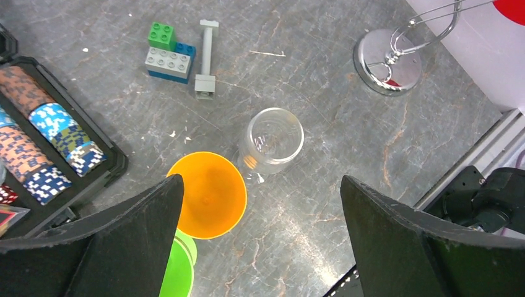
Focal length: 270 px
Query: Along the line the hand is pointing, how far ahead of the fingertips does the small green brick at (x=161, y=37) lie?
Result: Estimated 30.9 cm.
Query: Say whether the arm needs to shift left or right to align with the small green brick at (x=161, y=37).
Result: My answer: left.
Query: Along the approach direction, how far must the gripper still advance to reach the orange cup at (x=215, y=197)?
Result: Around 6.3 cm forward.
Query: Current distance from fingertips to the black case at (x=37, y=221)?
Result: Close to 33.8 cm.
Query: Is the lime-green cup at (x=177, y=281) left or right of the robot hand?
Result: Pretty sure it's left.
